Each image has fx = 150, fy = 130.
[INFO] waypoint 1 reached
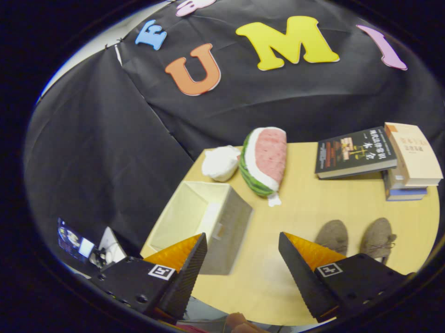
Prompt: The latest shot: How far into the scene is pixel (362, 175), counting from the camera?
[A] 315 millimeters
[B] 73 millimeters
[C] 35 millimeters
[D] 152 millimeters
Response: A

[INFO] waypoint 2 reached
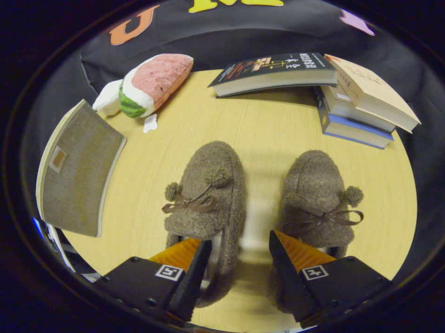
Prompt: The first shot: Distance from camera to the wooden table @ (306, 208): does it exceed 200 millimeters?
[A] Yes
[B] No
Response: A

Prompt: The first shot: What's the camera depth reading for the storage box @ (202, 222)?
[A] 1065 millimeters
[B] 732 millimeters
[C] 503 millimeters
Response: C

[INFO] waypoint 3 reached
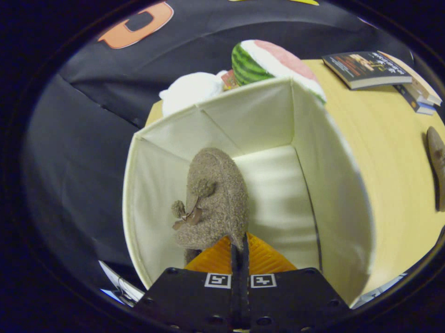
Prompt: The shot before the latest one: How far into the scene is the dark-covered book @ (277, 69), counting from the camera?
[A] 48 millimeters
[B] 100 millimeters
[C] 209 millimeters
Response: C

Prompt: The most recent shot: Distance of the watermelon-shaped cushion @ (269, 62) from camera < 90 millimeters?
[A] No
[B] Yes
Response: A

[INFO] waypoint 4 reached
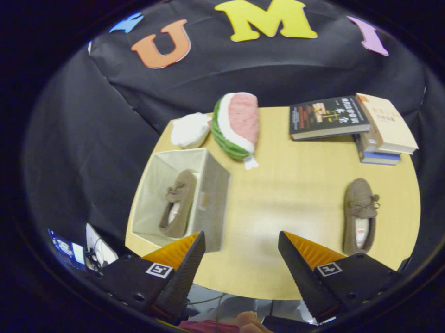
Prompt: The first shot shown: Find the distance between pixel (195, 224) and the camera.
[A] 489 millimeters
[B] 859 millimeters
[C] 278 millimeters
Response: A

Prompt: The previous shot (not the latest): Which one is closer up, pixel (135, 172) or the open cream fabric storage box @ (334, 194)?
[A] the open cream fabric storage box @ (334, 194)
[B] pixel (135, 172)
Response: A

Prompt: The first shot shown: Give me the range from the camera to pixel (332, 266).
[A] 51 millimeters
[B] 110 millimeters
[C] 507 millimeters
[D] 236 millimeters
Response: A

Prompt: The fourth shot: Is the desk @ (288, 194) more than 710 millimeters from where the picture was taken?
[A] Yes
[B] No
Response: B

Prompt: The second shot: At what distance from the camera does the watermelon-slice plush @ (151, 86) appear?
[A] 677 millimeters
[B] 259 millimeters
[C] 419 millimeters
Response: B

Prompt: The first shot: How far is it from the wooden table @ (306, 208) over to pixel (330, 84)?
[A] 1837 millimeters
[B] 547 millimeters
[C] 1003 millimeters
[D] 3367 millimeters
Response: B

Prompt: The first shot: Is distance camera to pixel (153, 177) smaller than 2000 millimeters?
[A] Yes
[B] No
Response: A

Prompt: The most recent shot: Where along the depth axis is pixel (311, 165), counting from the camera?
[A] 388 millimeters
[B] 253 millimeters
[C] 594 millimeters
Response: A

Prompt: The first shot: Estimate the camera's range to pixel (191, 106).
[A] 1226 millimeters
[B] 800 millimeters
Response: B

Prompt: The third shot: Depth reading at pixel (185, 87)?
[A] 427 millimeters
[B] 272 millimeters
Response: B

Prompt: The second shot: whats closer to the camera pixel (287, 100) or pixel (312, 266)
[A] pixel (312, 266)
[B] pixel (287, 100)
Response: A

